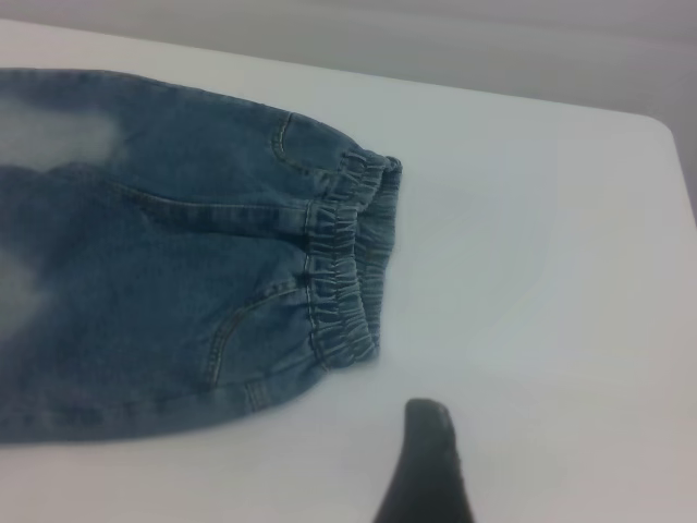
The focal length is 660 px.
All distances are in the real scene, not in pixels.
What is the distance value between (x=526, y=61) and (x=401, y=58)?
0.14m

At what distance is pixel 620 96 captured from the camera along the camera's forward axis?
2.560ft

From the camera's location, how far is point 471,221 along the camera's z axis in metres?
0.60

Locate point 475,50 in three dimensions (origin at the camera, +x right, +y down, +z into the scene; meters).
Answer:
(0.153, -0.251, 0.767)

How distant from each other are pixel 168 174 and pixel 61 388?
223mm

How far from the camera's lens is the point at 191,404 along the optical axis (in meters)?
0.45

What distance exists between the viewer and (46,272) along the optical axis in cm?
51.1

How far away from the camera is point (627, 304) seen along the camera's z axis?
0.55 meters

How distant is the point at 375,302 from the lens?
1.698 ft

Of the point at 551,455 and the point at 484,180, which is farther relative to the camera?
the point at 484,180

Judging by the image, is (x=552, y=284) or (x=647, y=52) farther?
(x=647, y=52)

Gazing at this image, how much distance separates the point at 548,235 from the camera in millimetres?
594

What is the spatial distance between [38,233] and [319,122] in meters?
0.28

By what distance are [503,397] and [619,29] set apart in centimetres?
46.3

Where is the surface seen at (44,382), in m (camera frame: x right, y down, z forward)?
(-0.204, 0.078, 0.456)

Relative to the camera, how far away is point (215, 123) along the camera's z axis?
669mm

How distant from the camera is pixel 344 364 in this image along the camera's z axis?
0.48 m

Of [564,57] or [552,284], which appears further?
[564,57]

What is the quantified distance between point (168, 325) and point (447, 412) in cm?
21.3

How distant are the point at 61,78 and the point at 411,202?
1.273ft

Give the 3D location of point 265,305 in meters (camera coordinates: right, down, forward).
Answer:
(-0.059, 0.028, 0.504)
